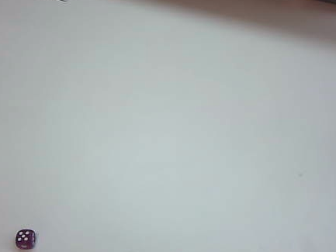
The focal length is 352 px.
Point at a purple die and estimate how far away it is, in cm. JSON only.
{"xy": [27, 239], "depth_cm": 27.6}
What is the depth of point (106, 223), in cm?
29.6
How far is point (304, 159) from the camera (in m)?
0.340
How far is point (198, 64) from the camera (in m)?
0.426
